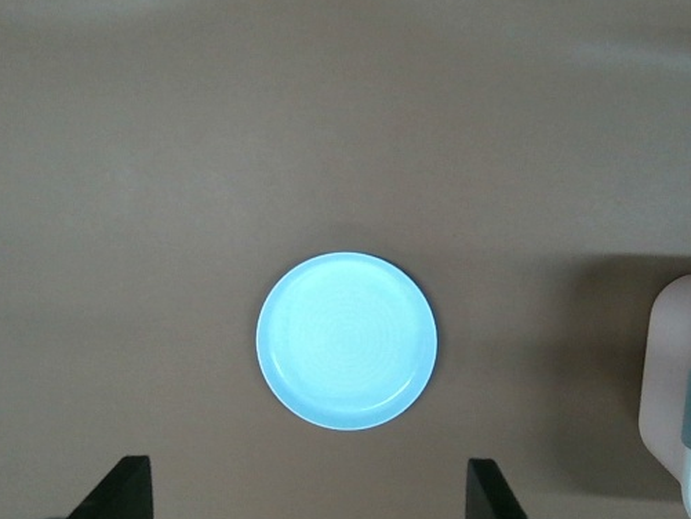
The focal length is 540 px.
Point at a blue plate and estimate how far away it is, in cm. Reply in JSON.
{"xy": [346, 340], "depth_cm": 56.3}
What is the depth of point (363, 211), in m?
0.552
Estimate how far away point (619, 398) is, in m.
0.555
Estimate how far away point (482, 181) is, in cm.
54.1
